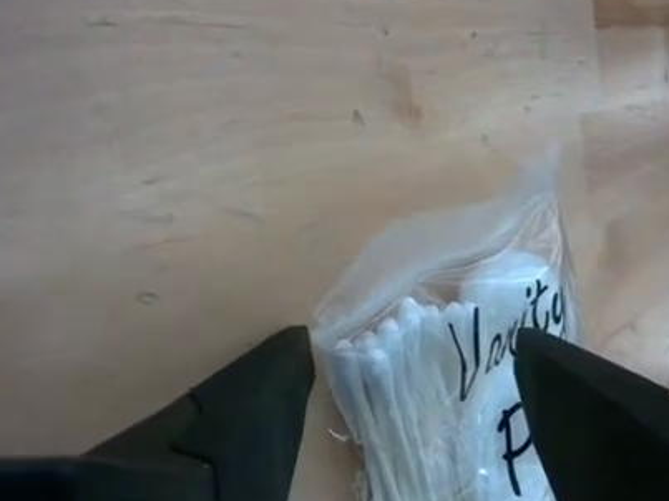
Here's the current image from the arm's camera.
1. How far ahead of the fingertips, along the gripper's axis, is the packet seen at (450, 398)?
10 mm.
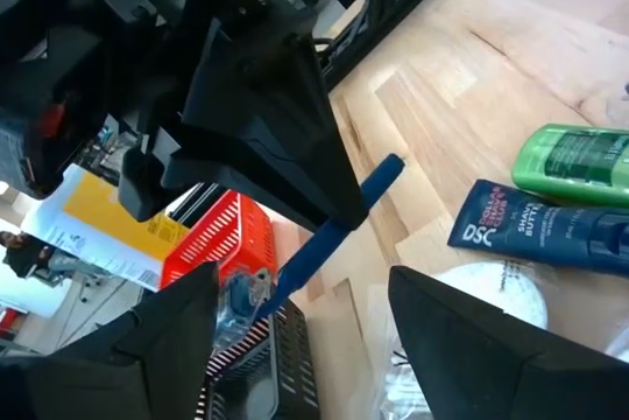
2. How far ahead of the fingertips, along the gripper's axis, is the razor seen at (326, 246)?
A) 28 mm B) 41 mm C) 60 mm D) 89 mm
A
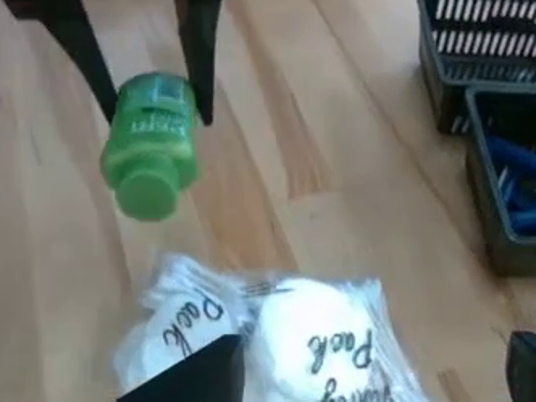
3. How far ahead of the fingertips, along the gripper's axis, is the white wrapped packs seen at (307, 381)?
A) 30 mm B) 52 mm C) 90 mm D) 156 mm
C
